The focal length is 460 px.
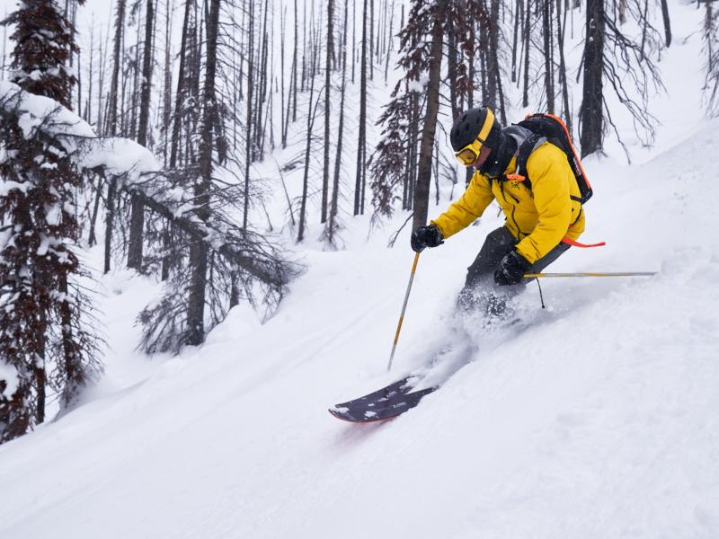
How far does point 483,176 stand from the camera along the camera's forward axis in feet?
14.2

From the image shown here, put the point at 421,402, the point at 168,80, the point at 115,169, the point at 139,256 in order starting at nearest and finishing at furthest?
the point at 421,402 → the point at 115,169 → the point at 139,256 → the point at 168,80

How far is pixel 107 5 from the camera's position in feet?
148

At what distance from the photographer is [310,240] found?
2432 centimetres

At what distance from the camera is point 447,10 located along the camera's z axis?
30.9 ft

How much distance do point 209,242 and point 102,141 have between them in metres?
2.44

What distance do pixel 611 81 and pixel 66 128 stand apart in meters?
10.6

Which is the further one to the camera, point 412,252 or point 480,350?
point 412,252

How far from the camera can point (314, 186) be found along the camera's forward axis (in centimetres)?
3000

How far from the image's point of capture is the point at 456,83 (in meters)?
11.6

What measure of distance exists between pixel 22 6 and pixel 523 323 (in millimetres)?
11493

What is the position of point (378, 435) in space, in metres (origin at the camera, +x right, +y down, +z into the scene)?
(0.14, 1.22, 3.37)

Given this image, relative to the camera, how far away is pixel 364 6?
24.7 metres

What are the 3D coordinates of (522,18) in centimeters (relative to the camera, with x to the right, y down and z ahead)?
(686, -1056, 1927)

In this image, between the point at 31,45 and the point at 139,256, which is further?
the point at 139,256

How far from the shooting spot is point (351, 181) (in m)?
36.1

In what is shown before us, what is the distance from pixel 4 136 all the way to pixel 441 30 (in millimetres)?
8649

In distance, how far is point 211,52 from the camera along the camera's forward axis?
10744 mm

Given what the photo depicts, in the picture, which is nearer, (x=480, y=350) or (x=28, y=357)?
(x=480, y=350)

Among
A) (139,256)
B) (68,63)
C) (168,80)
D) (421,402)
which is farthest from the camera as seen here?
(168,80)

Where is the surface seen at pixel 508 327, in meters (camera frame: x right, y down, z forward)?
(1.35, 0.53, 4.17)

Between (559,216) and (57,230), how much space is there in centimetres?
959

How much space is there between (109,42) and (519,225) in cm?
5057
